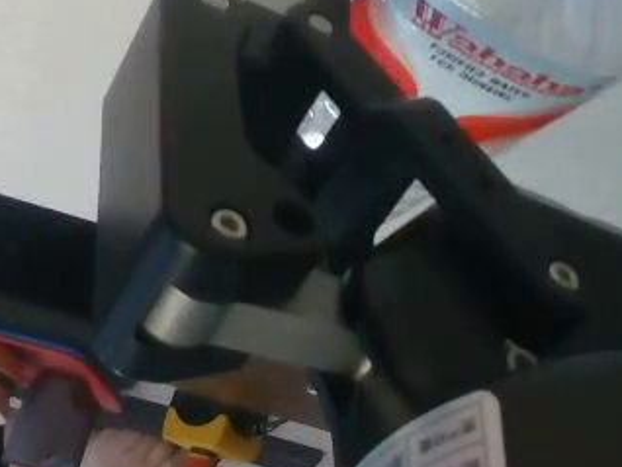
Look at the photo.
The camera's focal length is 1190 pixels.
In the real scene, point column 49, row 241 and point column 603, row 112 are separated by 1105mm, point to point.
Checking point column 603, row 112 against point column 49, row 241, the farther from the camera turns out to be point column 49, row 241.
Point column 10, row 149 has a depth from the camera of 542mm.
The estimated distance from point column 96, row 456 to point column 10, row 149 is 1110mm.
The distance from point column 570, row 167 to point column 28, row 67 is 205mm.
From the camera, point column 96, row 456 is more distant than point column 42, row 8 by 1190mm.
Point column 28, row 67 sits 452mm from the camera.
